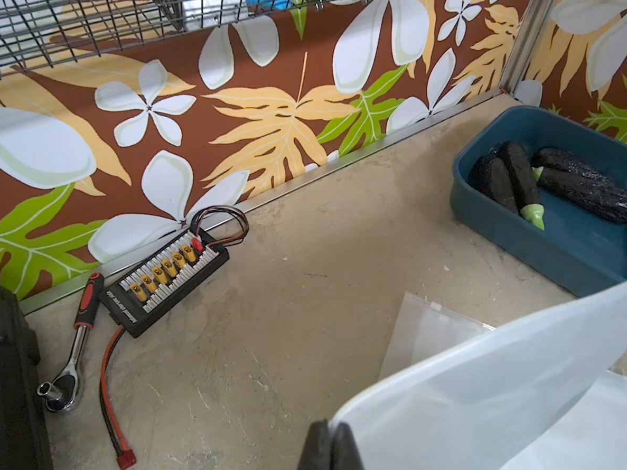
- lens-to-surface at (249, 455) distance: 33.0 centimetres
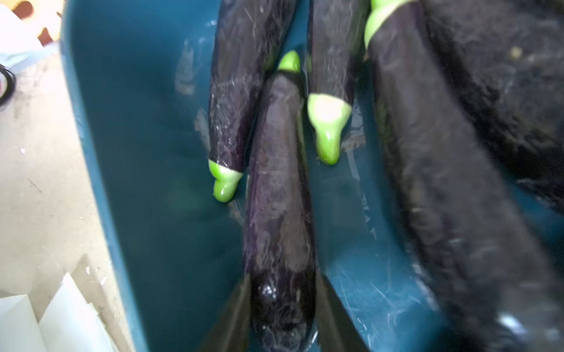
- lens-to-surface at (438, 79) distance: 8.1 centimetres
